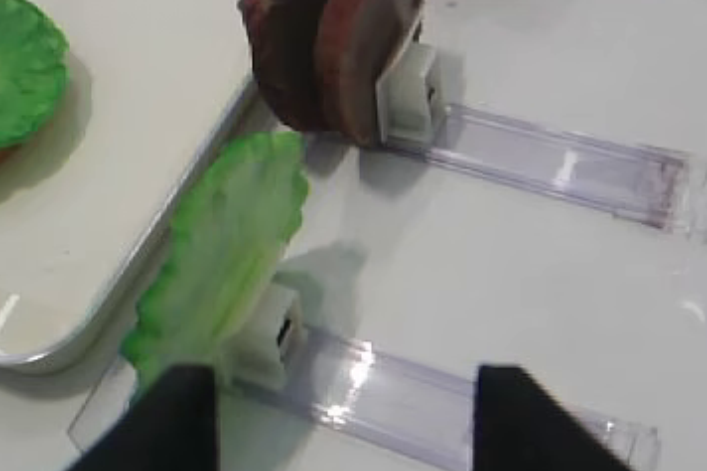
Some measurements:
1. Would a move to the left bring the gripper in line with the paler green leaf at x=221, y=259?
Yes
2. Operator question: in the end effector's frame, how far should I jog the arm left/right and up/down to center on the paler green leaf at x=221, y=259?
1 inch left, then 2 inches down
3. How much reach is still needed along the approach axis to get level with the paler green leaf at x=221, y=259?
About 7 inches
